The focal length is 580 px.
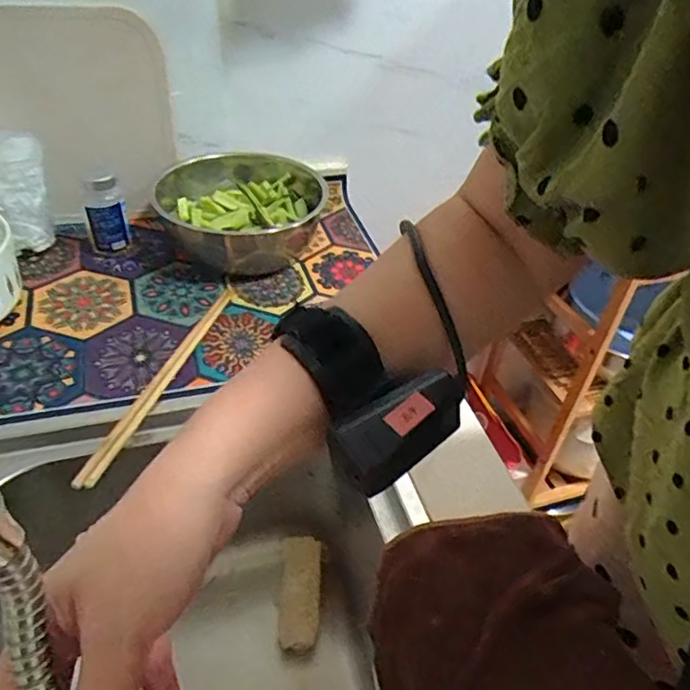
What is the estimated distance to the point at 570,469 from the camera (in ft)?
3.957

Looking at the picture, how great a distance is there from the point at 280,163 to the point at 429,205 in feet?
0.795

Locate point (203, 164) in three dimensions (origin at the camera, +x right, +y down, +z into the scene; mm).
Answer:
(-185, -236, 756)

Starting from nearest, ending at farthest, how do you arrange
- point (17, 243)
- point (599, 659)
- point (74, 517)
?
point (599, 659) < point (74, 517) < point (17, 243)

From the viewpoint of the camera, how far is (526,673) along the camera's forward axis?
1.257ft

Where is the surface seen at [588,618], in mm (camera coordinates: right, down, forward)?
(174, 195, 414)

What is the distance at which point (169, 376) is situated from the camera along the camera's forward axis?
558 mm

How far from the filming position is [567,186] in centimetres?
23.7

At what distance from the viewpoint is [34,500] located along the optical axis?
0.494m

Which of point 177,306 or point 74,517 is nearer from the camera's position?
point 74,517

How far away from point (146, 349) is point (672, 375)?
471 mm

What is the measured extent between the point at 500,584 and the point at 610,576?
0.448ft

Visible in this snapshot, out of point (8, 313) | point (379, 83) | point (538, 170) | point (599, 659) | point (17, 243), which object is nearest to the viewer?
point (538, 170)

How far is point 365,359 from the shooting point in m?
0.282

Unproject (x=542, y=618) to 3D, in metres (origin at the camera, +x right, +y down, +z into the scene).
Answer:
(0.140, 0.193, 0.409)

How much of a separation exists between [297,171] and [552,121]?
0.589 meters

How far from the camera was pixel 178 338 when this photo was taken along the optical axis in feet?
2.007

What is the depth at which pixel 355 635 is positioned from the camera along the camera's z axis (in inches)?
22.81

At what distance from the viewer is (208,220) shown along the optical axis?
0.735 meters

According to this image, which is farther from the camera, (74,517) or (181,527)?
(74,517)

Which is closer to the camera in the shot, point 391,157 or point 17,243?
point 17,243

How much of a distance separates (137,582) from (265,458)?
74 mm

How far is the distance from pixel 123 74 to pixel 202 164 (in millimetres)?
141
